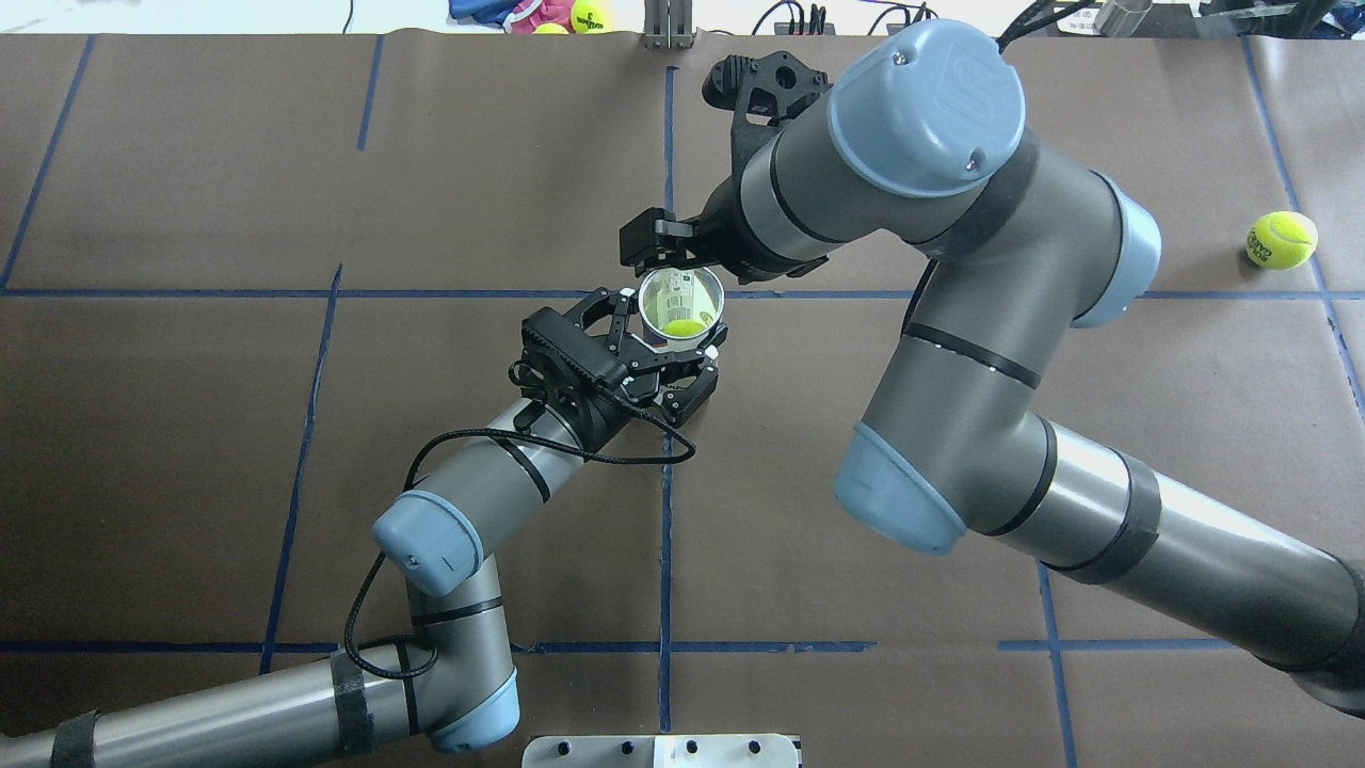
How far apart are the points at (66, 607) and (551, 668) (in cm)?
50.1
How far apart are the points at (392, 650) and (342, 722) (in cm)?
6.0
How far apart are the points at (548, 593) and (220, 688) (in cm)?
30.1
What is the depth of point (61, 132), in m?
0.976
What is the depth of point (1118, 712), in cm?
73.8
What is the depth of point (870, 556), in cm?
79.0
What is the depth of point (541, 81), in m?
1.012
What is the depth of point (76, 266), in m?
0.898
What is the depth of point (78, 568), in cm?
77.0
